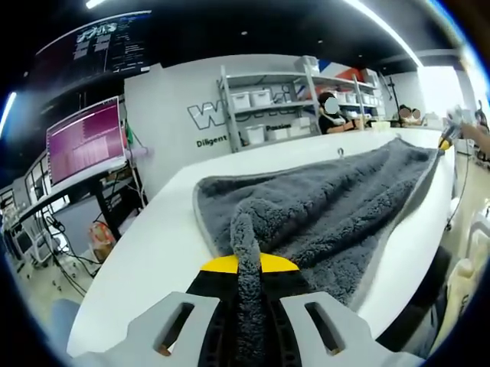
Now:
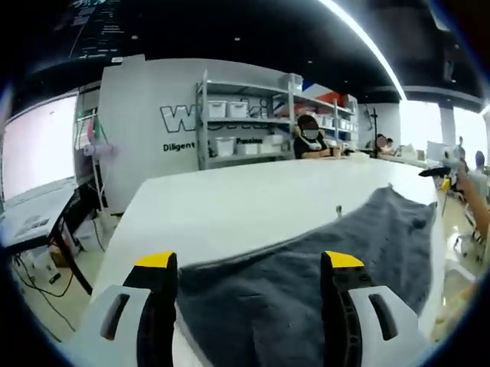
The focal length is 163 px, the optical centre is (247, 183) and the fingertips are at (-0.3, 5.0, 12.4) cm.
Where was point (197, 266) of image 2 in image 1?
[215, 177]
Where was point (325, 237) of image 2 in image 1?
[322, 166]
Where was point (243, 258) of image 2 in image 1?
[251, 177]
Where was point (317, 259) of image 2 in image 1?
[310, 176]
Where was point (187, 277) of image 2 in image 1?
[207, 184]
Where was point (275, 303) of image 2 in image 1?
[267, 195]
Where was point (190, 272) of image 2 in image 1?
[209, 181]
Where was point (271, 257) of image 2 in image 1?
[273, 179]
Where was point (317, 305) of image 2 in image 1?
[301, 197]
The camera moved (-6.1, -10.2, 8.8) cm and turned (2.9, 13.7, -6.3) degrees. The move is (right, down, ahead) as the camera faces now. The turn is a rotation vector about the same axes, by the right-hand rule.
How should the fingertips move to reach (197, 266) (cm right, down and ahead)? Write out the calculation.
Match in image 1: (215, 177)
Lens distortion: too large to triangulate
Depth by eye ≈ 17.1 cm
Right of the camera ≈ -6.0 cm
Down from the camera ≈ 10.0 cm
Offset = (right, down, depth) − fingertips = (-6.0, 10.0, 17.1) − (-0.3, 5.0, 12.4) = (-5.7, 5.0, 4.7) cm
Between the fingers? no
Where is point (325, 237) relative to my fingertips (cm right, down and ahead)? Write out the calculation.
Match in image 1: (322, 166)
Lens distortion: too large to triangulate
Depth by eye ≈ 25.8 cm
Right of the camera ≈ 14.1 cm
Down from the camera ≈ 9.8 cm
Offset = (right, down, depth) − fingertips = (14.1, 9.8, 25.8) − (-0.3, 5.0, 12.4) = (14.4, 4.8, 13.4) cm
Between the fingers? no
